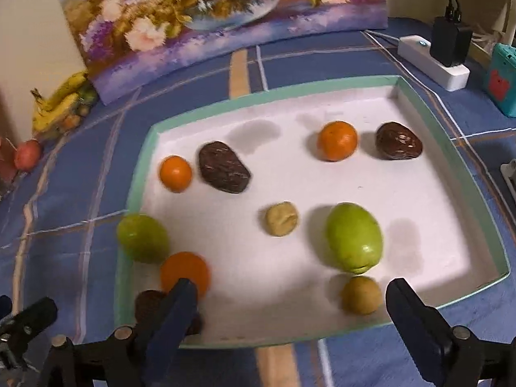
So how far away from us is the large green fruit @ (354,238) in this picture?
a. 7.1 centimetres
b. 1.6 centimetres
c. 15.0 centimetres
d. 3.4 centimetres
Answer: c
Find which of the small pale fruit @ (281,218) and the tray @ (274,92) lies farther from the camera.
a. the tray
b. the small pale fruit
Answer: a
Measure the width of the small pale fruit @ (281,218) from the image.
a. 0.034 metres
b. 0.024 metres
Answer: b
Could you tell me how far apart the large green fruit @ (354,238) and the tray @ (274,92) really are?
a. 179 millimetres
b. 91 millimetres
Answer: a
